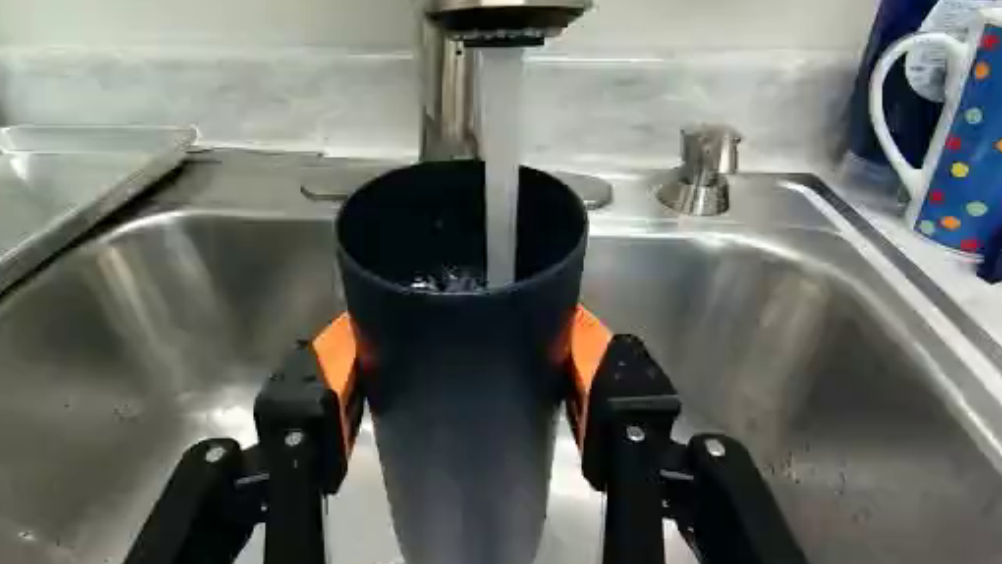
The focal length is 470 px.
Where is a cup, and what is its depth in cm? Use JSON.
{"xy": [981, 168], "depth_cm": 28.4}
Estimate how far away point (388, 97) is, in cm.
44.5
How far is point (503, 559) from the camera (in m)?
0.16
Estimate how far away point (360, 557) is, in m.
0.36
